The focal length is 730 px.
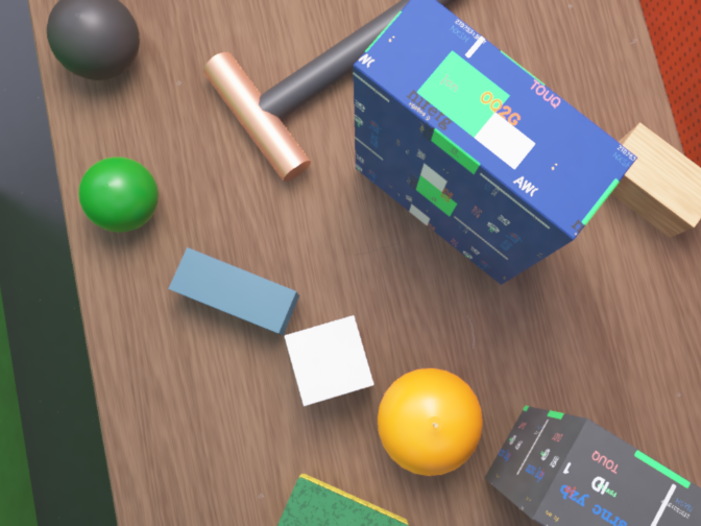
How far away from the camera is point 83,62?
55.8 centimetres

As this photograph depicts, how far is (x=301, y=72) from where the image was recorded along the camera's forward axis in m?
0.58

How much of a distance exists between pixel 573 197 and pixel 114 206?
329 millimetres

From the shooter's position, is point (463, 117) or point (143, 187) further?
point (143, 187)

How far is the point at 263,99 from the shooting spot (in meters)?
0.58

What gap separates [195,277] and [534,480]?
28.1cm

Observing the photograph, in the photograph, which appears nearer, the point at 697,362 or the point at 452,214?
the point at 452,214

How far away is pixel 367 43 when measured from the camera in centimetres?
58.5

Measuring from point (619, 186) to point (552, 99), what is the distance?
208mm

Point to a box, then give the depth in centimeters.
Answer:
[477, 142], 38.7 centimeters

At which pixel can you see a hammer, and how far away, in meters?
[291,92], 0.579 meters

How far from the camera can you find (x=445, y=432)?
496 millimetres

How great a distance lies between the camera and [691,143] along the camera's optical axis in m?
0.93

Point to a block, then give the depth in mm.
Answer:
[663,184], 545 mm

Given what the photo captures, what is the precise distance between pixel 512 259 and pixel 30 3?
44.7 cm

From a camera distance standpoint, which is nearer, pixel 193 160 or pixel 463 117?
pixel 463 117

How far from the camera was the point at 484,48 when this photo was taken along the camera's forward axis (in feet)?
1.29

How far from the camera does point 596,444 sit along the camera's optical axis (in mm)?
405

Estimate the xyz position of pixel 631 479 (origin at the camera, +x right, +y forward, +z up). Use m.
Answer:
(0.158, 0.402, -0.122)

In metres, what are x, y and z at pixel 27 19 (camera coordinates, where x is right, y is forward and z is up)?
(-0.548, 1.279, 0.415)
